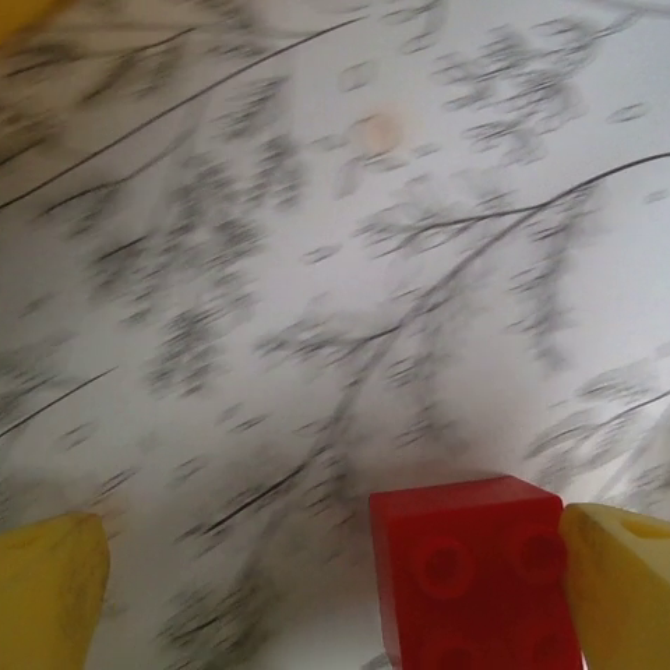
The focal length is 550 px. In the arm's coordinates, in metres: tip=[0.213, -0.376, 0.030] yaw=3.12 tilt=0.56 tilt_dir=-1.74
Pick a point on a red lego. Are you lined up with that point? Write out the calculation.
Red lego: at (471, 552)
Spot straight below the gripper: (321, 514)
Gap right in the image ≈ 0.023 m
Gap up in the image ≈ -0.003 m
Image right, in the arm's axes = (cos(yaw), sin(yaw)) = (cos(3.12), sin(3.12)) = (-1.000, 0.022)
Image up, in the arm's axes = (-sin(yaw), cos(yaw)) = (-0.022, -1.000)
Move = gap right × image right + gap up × image up = 0.023 × (-1.000, 0.022) + (-0.003) × (-0.022, -1.000) = (-0.023, 0.004) m
New position = tip + move = (0.213, -0.376) + (-0.023, 0.004) = (0.190, -0.372) m
Distance to move = √((-0.023)² + 0.004²) = 0.023 m
Lined up (within 0.02 m)? 0.023 ≥ 0.02, so no
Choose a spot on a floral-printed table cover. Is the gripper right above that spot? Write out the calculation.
Floral-printed table cover: at (225, 268)
Spot straight below the gripper: (321, 514)
Gap right in the image ≈ -0.019 m
Gap up in the image ≈ 0.050 m
Image right, in the arm's axes = (cos(yaw), sin(yaw)) = (cos(3.12), sin(3.12)) = (-1.000, 0.022)
Image up, in the arm's axes = (-sin(yaw), cos(yaw)) = (-0.022, -1.000)
Move = gap right × image right + gap up × image up = -0.019 × (-1.000, 0.022) + 0.050 × (-0.022, -1.000) = (0.018, -0.050) m
New position = tip + move = (0.213, -0.376) + (0.018, -0.050) = (0.231, -0.426) m
Distance to move = √(0.018² + (-0.050)²) = 0.053 m
Lined up (within 0.02 m)? 0.053 ≥ 0.02, so no
